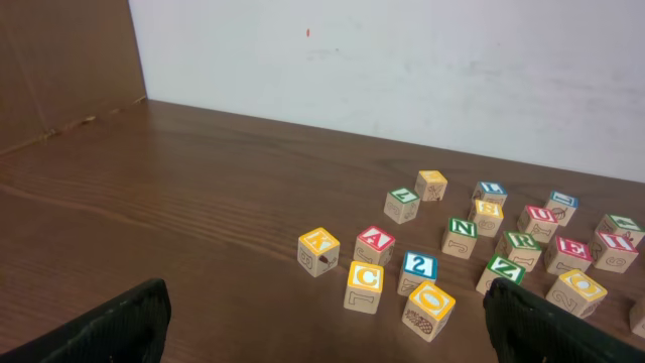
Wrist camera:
From where the picture was taken, the spot at [619, 267] is about 13.8 in away.
Comparing the spot at [267, 199] with the white wall at [403, 61], the nearer to the camera is the spot at [267, 199].
The camera sees the spot at [209, 271] at a depth of 12.3 in.
The 3D distance between the spot at [267, 199] and the white wall at [403, 61] comes to 12.9 in.
The actual distance between the spot at [619, 267] and the spot at [409, 138] is close to 13.8 in.
